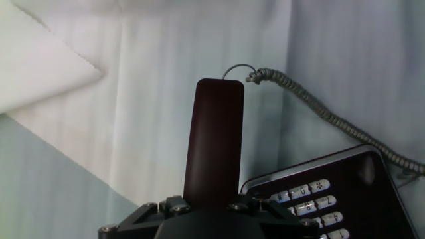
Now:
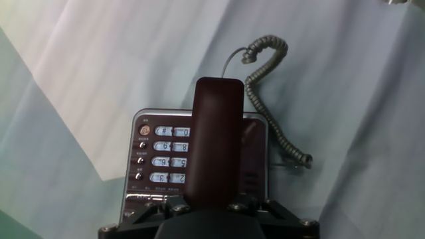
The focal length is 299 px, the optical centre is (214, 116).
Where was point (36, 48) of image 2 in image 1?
[101, 157]
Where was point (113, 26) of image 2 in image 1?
[174, 106]
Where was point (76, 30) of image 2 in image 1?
[136, 123]
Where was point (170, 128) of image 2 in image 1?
[286, 192]
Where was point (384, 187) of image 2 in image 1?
out of view
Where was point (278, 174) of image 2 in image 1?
[403, 194]
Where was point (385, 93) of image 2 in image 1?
out of view
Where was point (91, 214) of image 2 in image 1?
out of view
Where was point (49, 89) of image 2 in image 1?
[132, 194]
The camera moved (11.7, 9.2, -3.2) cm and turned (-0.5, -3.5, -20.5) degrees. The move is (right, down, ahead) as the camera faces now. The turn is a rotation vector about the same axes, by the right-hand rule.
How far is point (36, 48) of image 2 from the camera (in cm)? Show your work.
Match in image 1: (101, 157)
Lens distortion: small
Corrected for the turn = (101, 157) rotated by (0.5, 3.5, 20.5) degrees = (115, 116)
Parallax in x = 115 - 36 = 79 px
Pixels from centre = 115 - 214 = -99 px
Depth = (focal length * move right - pixels from centre * move ahead) / parallax = (299 * 11.7 - (-99) * (-3.2)) / 79 = (3498.3 - 316.8) / 79 = 3181.5 / 79 = 40.3 cm
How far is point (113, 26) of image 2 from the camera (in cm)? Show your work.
Match in image 1: (174, 106)
Lens distortion: small
Corrected for the turn = (174, 106) rotated by (0.5, 3.5, 20.5) degrees = (199, 93)
Parallax in x = 199 - 113 = 86 px
Pixels from centre = 199 - 214 = -15 px
Depth = (focal length * move right - pixels from centre * move ahead) / parallax = (299 * 11.7 - (-15) * (-3.2)) / 86 = (3498.3 - 48) / 86 = 3450.3 / 86 = 40.1 cm
